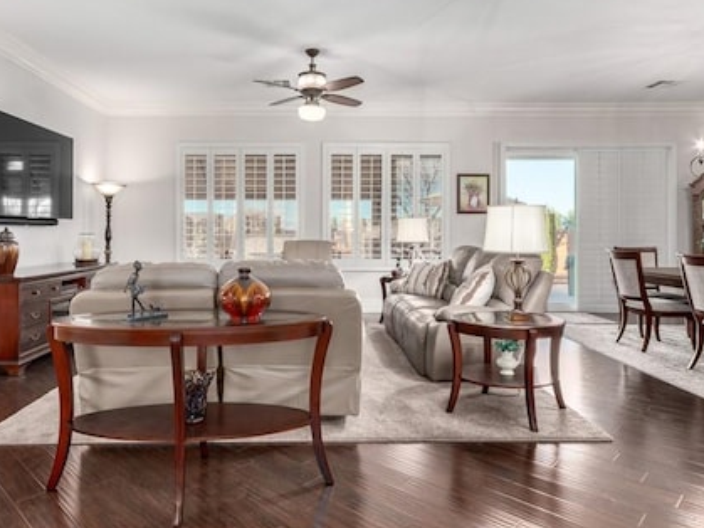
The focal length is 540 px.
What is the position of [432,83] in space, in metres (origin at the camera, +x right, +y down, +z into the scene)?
(0.95, -2.15, 6.34)

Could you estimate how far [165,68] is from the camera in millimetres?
5566

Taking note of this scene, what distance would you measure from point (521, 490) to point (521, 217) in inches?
60.4

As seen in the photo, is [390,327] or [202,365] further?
[390,327]

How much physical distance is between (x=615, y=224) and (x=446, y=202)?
234 cm

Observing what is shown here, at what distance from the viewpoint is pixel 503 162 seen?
24.8 feet

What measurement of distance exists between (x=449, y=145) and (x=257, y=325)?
582 centimetres

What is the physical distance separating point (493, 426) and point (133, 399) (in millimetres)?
2026

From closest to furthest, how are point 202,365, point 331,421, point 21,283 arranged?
point 202,365 < point 331,421 < point 21,283

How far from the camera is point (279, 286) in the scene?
3.09 m

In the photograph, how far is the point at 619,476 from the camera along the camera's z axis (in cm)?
264

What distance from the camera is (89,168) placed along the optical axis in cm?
663

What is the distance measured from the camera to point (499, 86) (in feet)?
21.4

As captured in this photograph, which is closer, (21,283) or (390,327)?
(21,283)

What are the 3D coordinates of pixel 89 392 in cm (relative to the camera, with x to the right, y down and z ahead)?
(-142, 69, 287)

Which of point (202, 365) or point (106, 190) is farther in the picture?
point (106, 190)

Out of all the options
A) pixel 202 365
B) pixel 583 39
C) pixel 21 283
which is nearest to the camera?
pixel 202 365

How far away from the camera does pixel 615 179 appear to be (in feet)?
25.0

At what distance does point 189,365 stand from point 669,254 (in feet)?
23.1

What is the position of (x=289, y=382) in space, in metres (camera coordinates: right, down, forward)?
(-0.35, 0.65, 2.99)

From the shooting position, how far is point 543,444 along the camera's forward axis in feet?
9.84

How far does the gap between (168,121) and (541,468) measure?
641 cm

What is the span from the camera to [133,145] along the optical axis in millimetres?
7211
